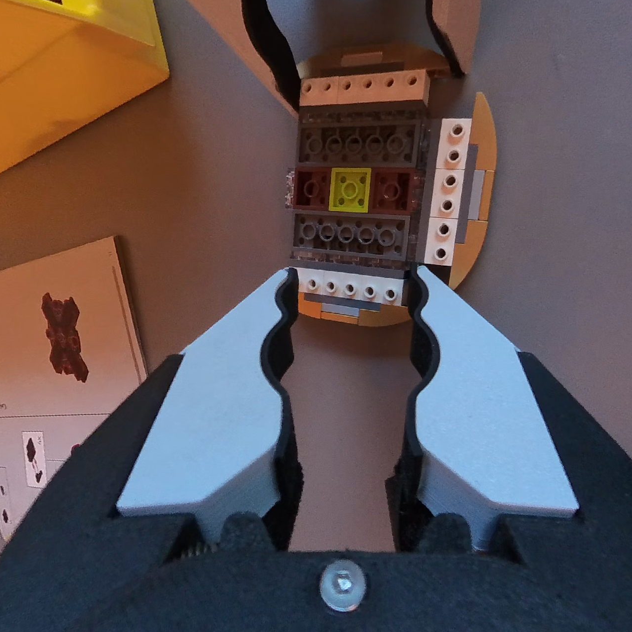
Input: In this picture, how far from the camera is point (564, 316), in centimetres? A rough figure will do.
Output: Around 13 cm.
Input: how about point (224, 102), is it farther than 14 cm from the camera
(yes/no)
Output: yes
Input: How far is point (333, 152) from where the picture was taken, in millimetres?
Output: Maybe 148 mm.
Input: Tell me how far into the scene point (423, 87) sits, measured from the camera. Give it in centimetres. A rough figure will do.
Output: Roughly 13 cm from the viewpoint.
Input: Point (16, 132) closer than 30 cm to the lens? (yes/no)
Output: yes
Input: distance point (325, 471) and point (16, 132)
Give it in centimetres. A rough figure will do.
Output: About 22 cm, straight-line.
